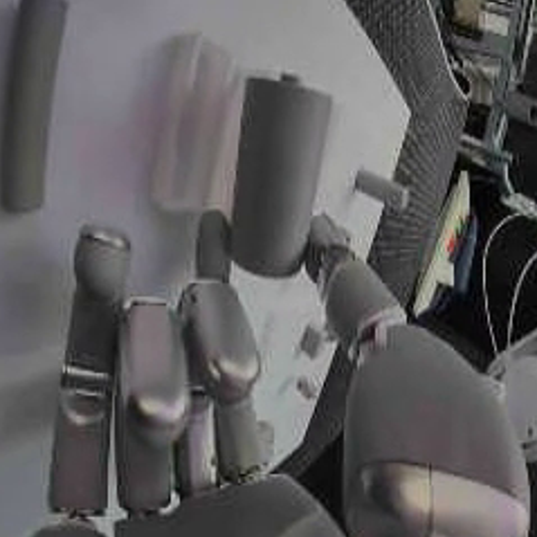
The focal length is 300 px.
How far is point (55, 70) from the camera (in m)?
0.07
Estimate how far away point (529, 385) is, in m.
0.24
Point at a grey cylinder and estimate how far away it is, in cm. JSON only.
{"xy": [284, 124], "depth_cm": 10.1}
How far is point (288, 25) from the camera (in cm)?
13.3
